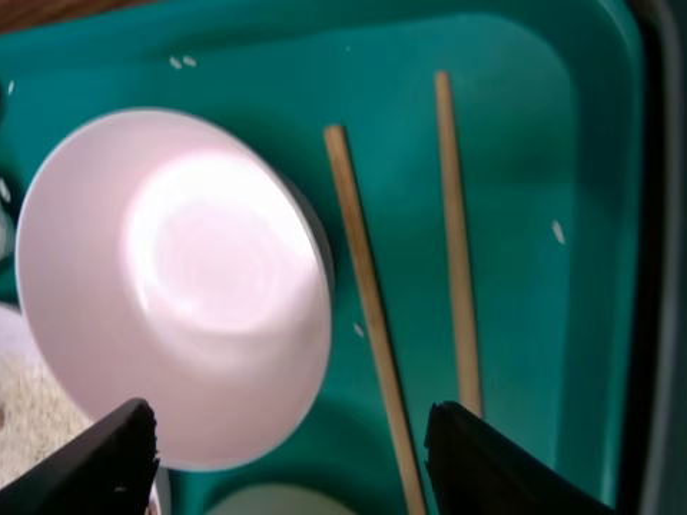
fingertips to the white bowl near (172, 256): 11.7 cm
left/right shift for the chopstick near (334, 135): 1.5 cm to the right
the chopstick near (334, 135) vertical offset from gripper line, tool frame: 4.2 cm up
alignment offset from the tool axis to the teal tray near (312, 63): 0.7 cm to the right / 6.5 cm up
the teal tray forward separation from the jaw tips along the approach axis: 10.6 cm
